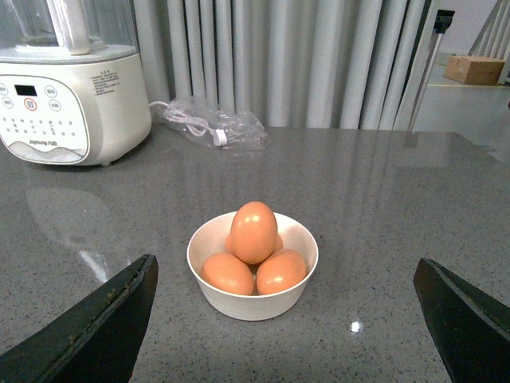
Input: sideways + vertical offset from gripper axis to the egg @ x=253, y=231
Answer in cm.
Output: left: 1 and down: 10
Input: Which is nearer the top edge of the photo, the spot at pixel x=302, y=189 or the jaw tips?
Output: the spot at pixel x=302, y=189
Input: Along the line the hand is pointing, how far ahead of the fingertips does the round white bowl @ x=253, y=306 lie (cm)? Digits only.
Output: 10
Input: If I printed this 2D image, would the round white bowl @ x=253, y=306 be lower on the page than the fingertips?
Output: yes
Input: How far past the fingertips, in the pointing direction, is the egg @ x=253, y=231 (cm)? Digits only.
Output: 15
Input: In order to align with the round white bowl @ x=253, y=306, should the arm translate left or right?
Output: left
